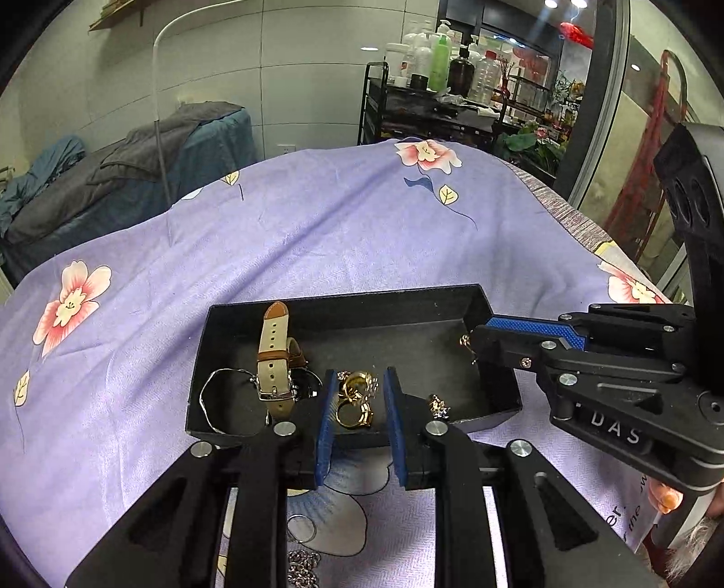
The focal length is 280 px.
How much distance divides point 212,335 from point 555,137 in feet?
15.018

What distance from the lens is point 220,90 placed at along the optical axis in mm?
910

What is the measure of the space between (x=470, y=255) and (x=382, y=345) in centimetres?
14.1

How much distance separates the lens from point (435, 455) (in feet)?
0.224

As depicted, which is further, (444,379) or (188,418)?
(444,379)

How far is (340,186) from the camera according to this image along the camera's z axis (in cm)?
31.0

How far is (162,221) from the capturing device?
29.0cm

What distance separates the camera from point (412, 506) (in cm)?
13.1

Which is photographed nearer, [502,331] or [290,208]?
[502,331]

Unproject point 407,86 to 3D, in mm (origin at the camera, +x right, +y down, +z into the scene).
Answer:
(118, -543, 573)

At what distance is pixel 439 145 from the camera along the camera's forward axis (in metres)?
0.480

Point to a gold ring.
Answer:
(357, 385)

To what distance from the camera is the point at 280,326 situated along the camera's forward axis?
0.156m

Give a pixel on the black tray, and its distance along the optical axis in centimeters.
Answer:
(344, 317), 20.2 centimeters

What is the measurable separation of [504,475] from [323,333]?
17.0 centimetres

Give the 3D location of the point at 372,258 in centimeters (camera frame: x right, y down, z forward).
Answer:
(1.0, -3.4, 26.7)

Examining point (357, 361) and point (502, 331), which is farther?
point (357, 361)

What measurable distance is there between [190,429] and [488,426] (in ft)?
0.603

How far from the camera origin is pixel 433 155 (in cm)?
44.5
